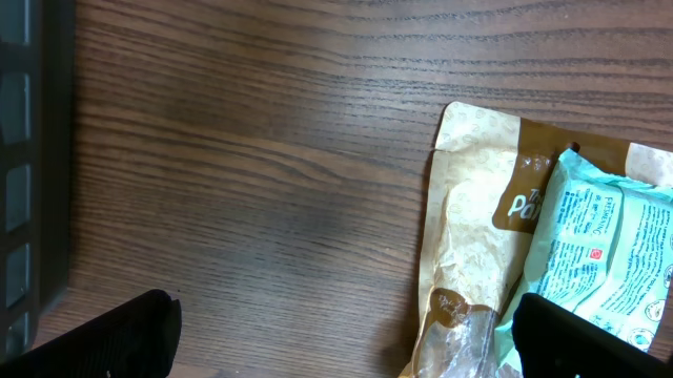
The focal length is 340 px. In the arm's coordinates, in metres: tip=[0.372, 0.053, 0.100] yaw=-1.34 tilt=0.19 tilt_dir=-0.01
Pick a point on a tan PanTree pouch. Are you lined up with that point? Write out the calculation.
Tan PanTree pouch: at (498, 150)
Where the gripper would land: (327, 198)
Offset right in the picture ≈ 0.094 m
Offset up in the picture ≈ 0.030 m
Picture right, in the arm's axes = (cos(yaw), sin(yaw)) = (cos(-1.34), sin(-1.34)) = (0.229, -0.973)
Picture up, in the arm's axes = (-sin(yaw), cos(yaw)) = (0.973, 0.229)
Move = offset right × picture right + offset up × picture up = 0.094 × (0.229, -0.973) + 0.030 × (0.973, 0.229) = (0.051, -0.085) m
Goal = tip + move = (0.372, 0.053) + (0.051, -0.085) = (0.423, -0.032) m
Distance to move = √(0.051² + (-0.085)²) = 0.099 m
Lined up (within 0.02 m)? 0.099 ≥ 0.02, so no
